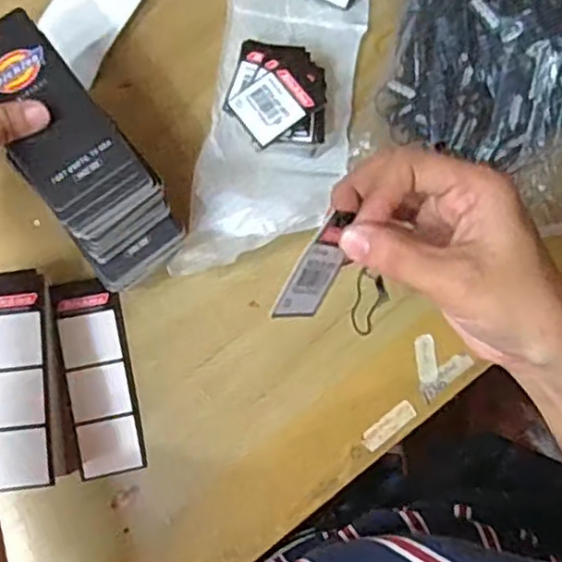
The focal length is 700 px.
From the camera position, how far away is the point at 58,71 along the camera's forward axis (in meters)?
0.377

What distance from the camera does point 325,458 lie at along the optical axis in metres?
0.416

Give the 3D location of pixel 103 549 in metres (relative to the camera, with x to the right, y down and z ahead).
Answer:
(-0.104, 0.158, 0.402)

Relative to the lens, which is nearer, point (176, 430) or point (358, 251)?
point (358, 251)

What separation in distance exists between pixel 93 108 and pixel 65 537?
0.794 ft

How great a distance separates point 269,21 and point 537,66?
17.8 cm

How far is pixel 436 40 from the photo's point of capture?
0.436m

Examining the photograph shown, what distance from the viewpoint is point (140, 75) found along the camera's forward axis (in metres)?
0.475

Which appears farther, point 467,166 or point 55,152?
point 55,152

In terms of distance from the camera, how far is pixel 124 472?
16.23 inches

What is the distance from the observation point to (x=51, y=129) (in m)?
0.371

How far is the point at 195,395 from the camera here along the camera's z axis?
16.72 inches

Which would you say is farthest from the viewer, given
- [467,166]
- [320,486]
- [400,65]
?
[400,65]

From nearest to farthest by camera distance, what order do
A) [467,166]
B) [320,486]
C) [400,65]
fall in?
[467,166] → [320,486] → [400,65]

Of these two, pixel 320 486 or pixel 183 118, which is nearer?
pixel 320 486

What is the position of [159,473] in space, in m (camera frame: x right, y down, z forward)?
(-0.073, 0.117, 0.415)

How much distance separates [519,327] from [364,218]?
0.245 ft

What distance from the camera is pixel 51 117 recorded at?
370 millimetres

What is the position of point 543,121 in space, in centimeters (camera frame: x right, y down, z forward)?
(16.0, -9.6, 43.3)

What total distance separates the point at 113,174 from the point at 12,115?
0.186 ft

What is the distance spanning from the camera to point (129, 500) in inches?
16.14

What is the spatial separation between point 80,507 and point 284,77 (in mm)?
283

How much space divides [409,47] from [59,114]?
225mm
